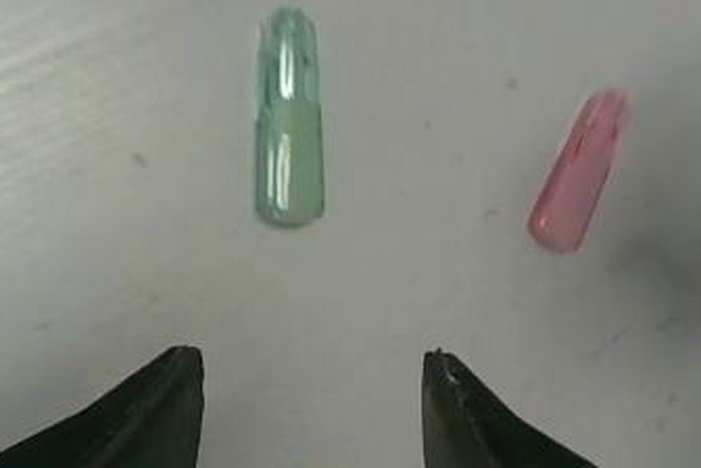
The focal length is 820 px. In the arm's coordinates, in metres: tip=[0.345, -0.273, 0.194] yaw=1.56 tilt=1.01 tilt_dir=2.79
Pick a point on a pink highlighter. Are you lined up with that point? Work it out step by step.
Pink highlighter: at (566, 205)
Spot straight below the gripper: (105, 335)
Error right in the picture ~ 0.216 m
Error up in the picture ~ 0.059 m
Picture right, in the arm's axes = (cos(yaw), sin(yaw)) = (cos(1.56), sin(1.56)) = (0.011, 1.000)
Picture up, in the arm's axes = (-sin(yaw), cos(yaw)) = (-1.000, 0.011)
Move = error right * picture right + error up * picture up = 0.216 * (0.011, 1.000) + 0.059 * (-1.000, 0.011) = (-0.057, 0.217) m
Goal = tip + move = (0.345, -0.273) + (-0.057, 0.217) = (0.288, -0.056) m
Distance to move = sqrt((-0.057)**2 + 0.217**2) = 0.224 m
Lined up (within 0.02 m)? 0.224 >= 0.02, so no
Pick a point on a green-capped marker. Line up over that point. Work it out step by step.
Green-capped marker: at (286, 195)
Spot straight below the gripper: (105, 335)
Error right in the picture ~ 0.072 m
Error up in the picture ~ 0.057 m
Picture right, in the arm's axes = (cos(yaw), sin(yaw)) = (cos(1.56), sin(1.56)) = (0.011, 1.000)
Picture up, in the arm's axes = (-sin(yaw), cos(yaw)) = (-1.000, 0.011)
Move = error right * picture right + error up * picture up = 0.072 * (0.011, 1.000) + 0.057 * (-1.000, 0.011) = (-0.056, 0.073) m
Goal = tip + move = (0.345, -0.273) + (-0.056, 0.073) = (0.289, -0.200) m
Distance to move = sqrt((-0.056)**2 + 0.073**2) = 0.092 m
Lined up already (within 0.02 m)? 0.092 >= 0.02, so no
